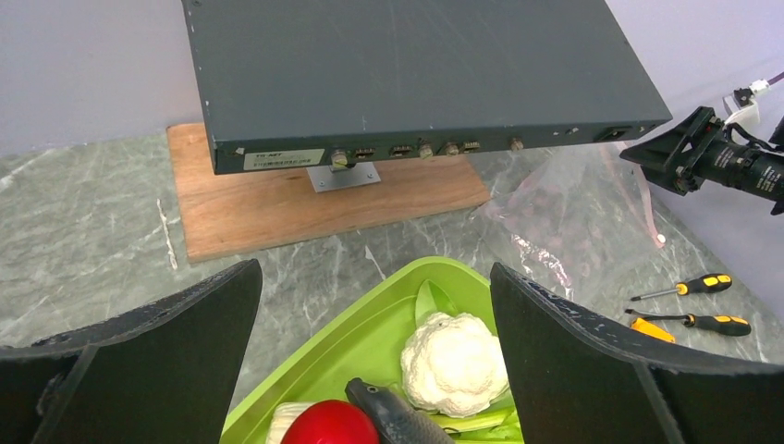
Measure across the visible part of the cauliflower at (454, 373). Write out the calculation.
Real size ≈ 9.6 cm
Edge pixels: (454, 317), (454, 417)
Apparent size = 417 - 317 = 100 px
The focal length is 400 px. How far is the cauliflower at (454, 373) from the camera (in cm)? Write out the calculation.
Distance = focal length * real size / apparent size = 400 * 9.6 / 100 = 38.4 cm
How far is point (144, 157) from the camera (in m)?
0.53
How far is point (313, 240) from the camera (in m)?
0.52
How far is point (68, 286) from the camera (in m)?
0.41
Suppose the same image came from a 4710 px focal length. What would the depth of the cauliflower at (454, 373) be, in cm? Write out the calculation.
Distance = focal length * real size / apparent size = 4710 * 9.6 / 100 = 452.2 cm
